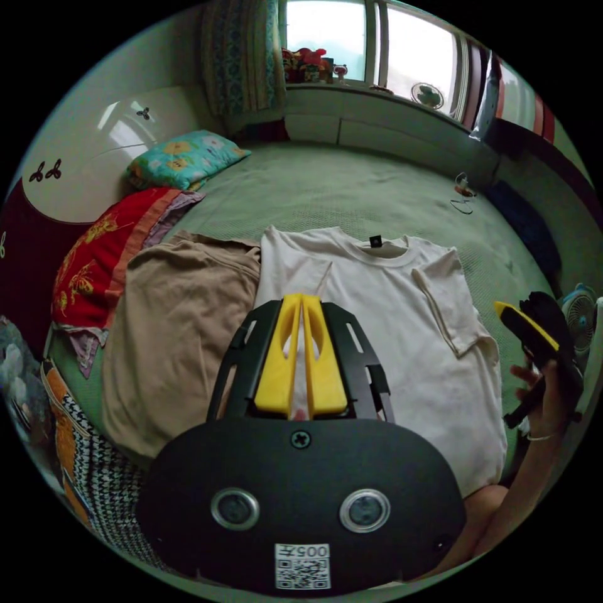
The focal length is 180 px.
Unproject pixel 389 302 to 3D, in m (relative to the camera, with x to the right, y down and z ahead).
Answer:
(0.156, -0.007, 0.300)

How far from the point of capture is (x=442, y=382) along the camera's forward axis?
231 millimetres

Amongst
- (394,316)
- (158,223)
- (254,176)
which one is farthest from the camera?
(254,176)

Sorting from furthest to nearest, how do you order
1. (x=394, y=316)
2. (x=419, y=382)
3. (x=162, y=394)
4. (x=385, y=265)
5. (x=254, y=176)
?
(x=254, y=176) > (x=385, y=265) > (x=394, y=316) > (x=419, y=382) > (x=162, y=394)

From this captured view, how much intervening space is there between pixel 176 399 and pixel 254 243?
278 millimetres

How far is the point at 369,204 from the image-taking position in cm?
47.3

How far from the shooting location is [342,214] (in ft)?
1.413

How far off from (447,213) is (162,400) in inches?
38.83

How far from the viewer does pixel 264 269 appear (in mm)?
278

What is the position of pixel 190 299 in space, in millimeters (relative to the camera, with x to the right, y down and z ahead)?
(-171, -9, 231)

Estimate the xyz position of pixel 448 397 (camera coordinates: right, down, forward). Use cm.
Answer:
(24.7, 15.8, 21.7)

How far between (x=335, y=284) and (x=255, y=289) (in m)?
0.141

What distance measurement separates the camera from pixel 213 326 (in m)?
0.224

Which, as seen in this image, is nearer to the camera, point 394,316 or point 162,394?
point 162,394

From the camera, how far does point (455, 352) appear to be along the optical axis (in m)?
0.252

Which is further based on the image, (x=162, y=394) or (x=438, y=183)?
(x=438, y=183)

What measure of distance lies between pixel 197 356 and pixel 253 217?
0.387 meters

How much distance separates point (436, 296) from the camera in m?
0.301

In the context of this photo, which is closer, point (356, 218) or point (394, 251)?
point (394, 251)

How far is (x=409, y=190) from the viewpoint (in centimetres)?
59.4

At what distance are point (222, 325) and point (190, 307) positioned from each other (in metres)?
0.057

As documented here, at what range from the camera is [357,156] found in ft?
2.643

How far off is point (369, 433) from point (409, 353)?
26.3cm
